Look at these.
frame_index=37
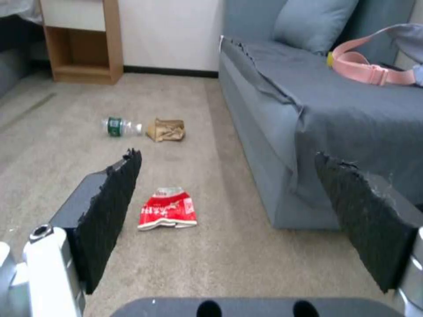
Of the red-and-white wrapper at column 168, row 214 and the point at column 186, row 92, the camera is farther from the point at column 186, row 92.
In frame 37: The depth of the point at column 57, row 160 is 825 mm.
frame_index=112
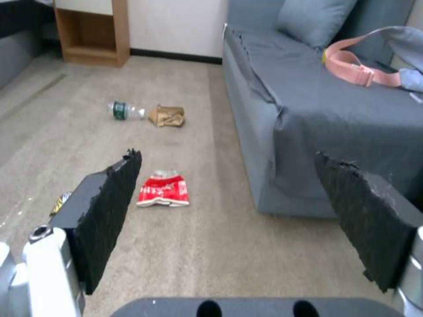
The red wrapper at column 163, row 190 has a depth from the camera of 736 mm.
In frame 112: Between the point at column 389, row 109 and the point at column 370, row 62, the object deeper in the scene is the point at column 370, row 62.
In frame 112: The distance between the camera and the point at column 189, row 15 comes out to 1802 mm.
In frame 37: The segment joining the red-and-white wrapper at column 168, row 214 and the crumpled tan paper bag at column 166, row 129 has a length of 436 mm.
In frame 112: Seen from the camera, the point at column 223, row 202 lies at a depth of 763 mm.
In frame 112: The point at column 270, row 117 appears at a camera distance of 567 mm.
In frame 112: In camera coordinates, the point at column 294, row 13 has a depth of 1355 mm.
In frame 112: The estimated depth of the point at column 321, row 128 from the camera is 546 mm.
